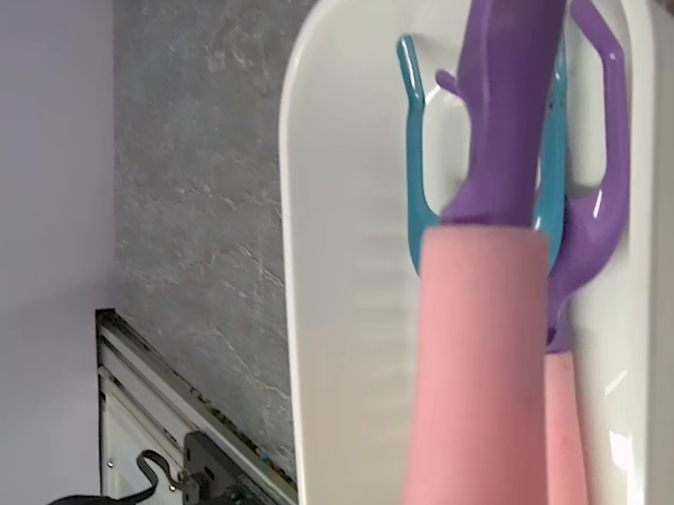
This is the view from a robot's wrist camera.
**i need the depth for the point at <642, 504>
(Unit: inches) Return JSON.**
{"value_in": 5.5}

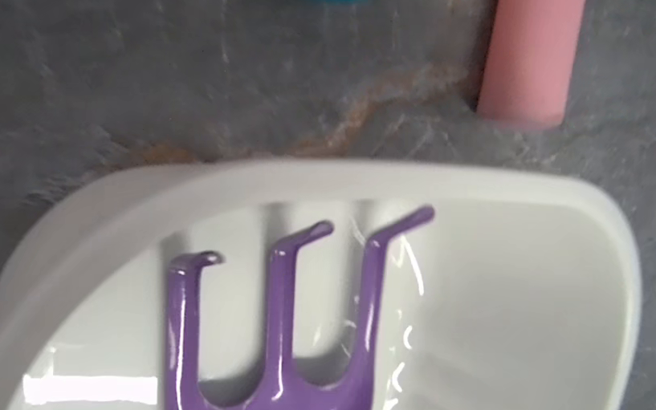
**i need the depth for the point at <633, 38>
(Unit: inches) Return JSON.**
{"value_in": 9.7}

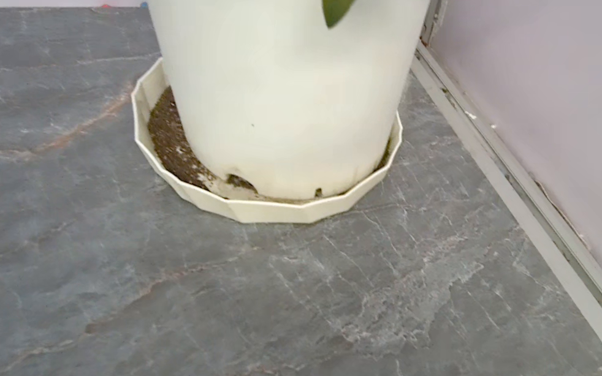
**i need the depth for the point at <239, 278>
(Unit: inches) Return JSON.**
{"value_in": 8.8}

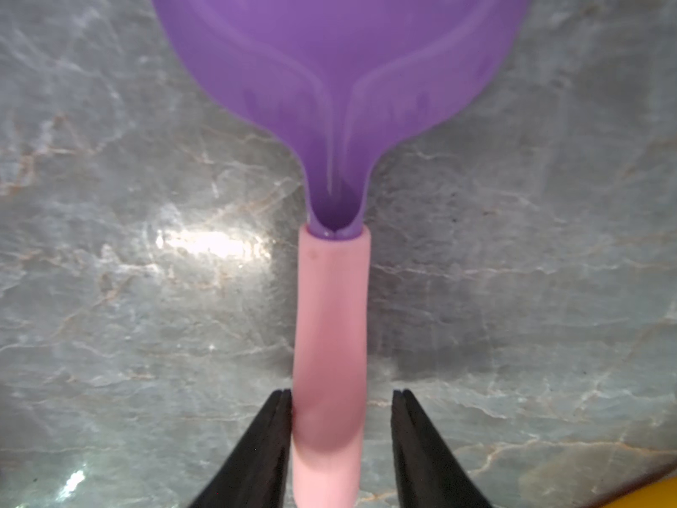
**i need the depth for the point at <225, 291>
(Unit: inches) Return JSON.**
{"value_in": 3.5}

